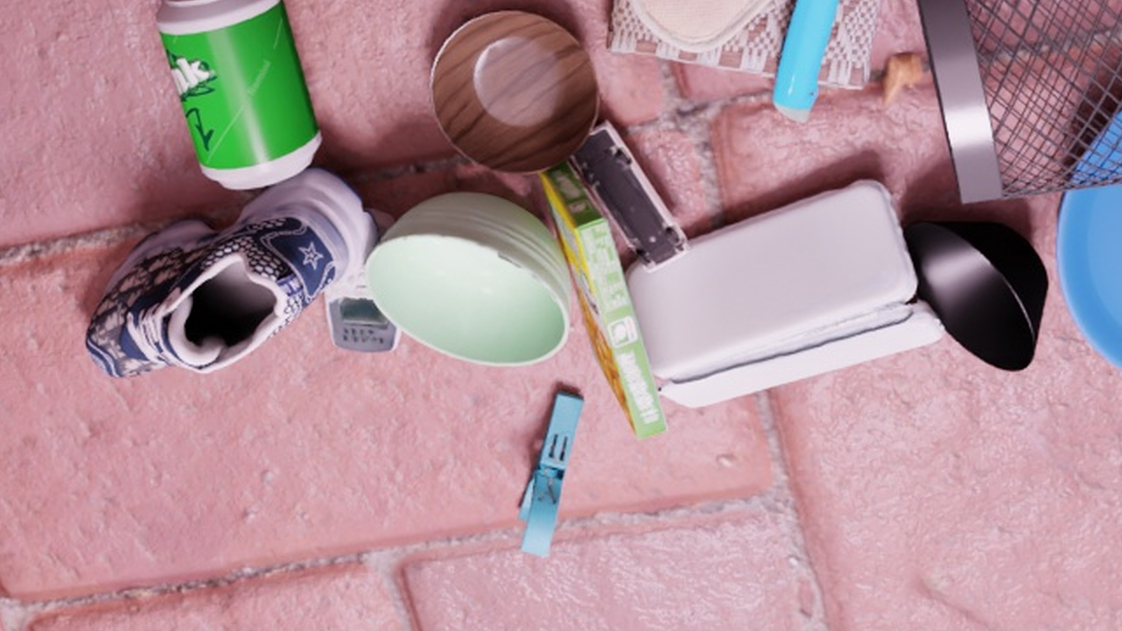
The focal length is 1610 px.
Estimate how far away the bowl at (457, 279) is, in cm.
115.0
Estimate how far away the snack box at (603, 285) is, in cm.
113.1
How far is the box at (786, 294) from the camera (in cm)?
116.7
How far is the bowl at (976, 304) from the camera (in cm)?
112.7
